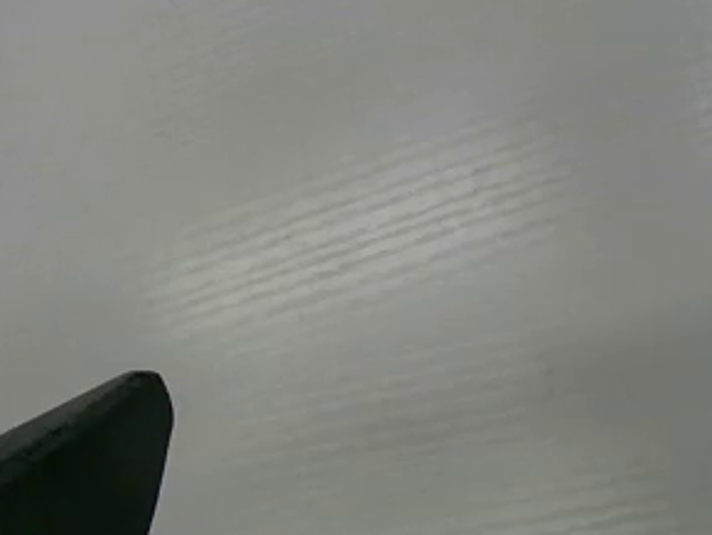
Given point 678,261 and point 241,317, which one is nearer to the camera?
point 678,261

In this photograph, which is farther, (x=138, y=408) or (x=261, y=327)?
(x=261, y=327)

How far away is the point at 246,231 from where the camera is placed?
1.030ft

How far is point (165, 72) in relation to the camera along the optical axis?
0.323 metres

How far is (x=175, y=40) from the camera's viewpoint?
32.1 centimetres

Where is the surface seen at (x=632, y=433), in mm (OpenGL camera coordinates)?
(79, -47, -271)

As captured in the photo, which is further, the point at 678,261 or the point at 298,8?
the point at 298,8

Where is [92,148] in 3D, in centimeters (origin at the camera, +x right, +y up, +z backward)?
(-8.6, 3.9, -33.4)

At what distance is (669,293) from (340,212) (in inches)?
4.02

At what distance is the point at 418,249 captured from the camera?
29.3 centimetres

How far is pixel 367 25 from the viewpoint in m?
0.297

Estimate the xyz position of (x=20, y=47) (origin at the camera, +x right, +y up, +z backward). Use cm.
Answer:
(-11.2, 7.5, -34.4)

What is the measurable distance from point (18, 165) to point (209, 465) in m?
0.122

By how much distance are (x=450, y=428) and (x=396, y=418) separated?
17 millimetres

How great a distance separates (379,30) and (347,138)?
1.34 inches

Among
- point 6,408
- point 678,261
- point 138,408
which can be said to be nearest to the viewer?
point 138,408

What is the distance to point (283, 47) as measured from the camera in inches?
12.09

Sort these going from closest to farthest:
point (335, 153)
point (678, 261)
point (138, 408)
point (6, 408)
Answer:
point (138, 408) < point (678, 261) < point (335, 153) < point (6, 408)

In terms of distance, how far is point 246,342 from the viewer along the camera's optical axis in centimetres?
31.4

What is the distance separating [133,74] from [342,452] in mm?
140

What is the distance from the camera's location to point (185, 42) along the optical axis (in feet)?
1.049

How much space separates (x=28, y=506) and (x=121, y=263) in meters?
0.227

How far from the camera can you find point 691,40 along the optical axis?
0.262 m
